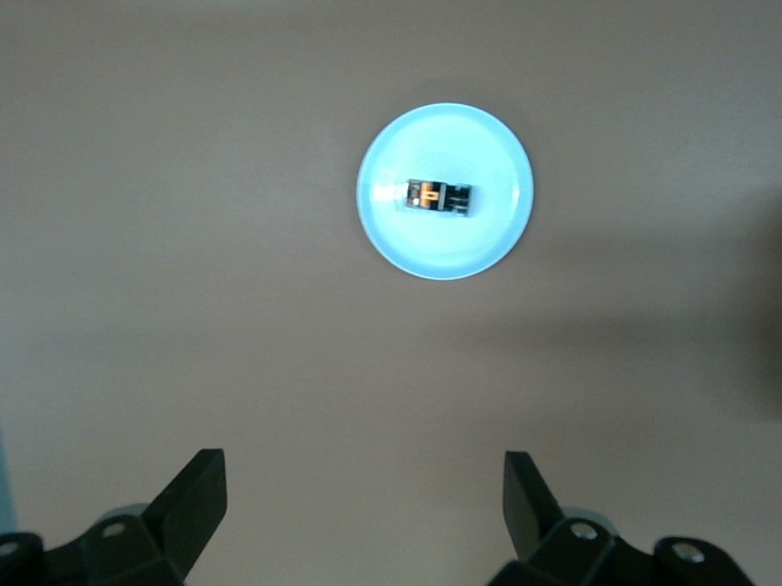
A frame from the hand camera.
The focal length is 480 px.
in-hand camera vertical offset from the gripper axis to the blue plate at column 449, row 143 (cm): up 19.7
fingertip approach distance the blue plate (cm): 36.0
